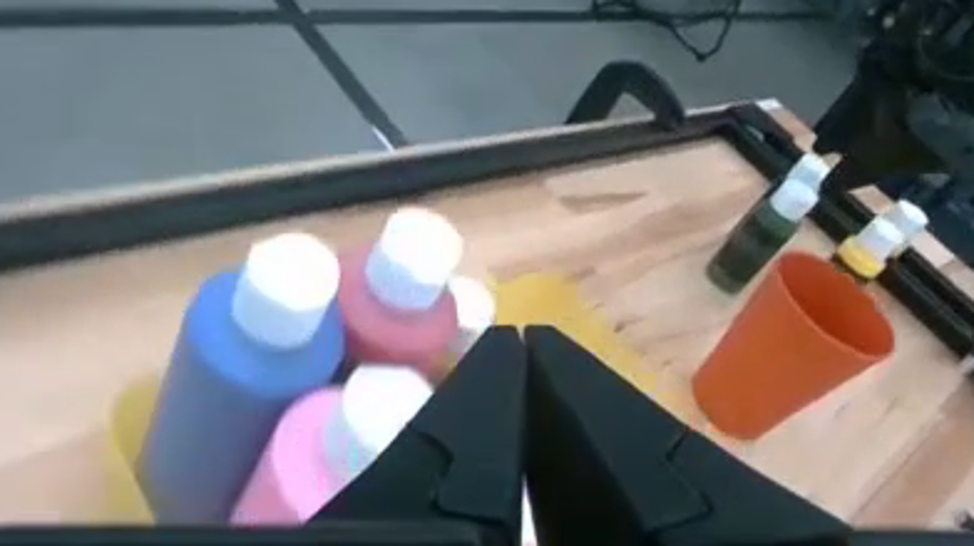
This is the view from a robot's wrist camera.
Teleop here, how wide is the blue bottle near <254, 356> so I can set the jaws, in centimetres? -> Approximately 3.8 cm.
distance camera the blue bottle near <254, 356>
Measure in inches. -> I'd estimate 9.3 in.
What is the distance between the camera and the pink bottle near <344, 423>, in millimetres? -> 208 mm.
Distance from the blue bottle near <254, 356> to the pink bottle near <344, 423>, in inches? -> Roughly 1.7 in.
